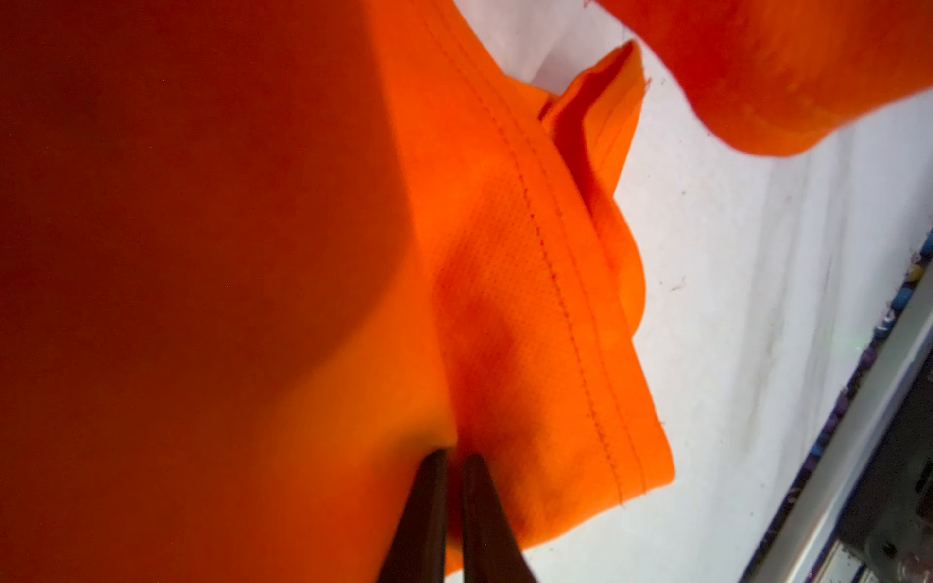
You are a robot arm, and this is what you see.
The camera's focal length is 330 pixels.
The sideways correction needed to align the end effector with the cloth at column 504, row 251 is 1.2 cm right.
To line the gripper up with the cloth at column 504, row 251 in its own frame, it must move 5.6 cm up.
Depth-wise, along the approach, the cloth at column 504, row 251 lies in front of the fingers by 2.0 cm.
